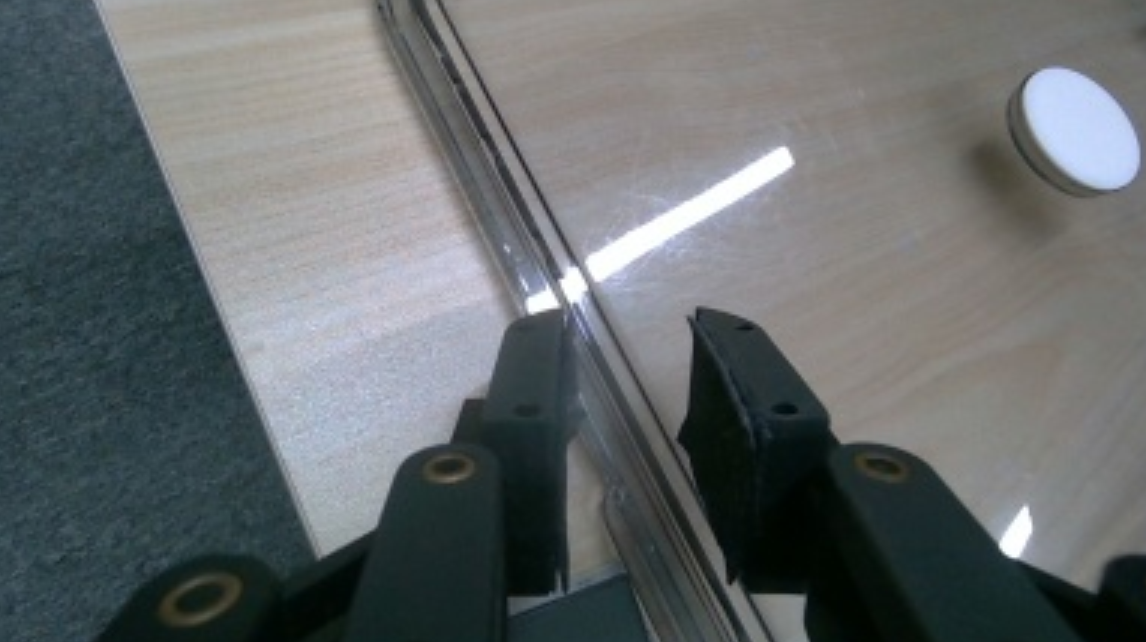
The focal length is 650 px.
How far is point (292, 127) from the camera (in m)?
0.115
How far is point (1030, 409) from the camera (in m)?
0.137
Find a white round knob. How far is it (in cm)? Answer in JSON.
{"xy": [1072, 130], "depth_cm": 16.9}
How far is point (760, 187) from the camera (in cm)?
13.8
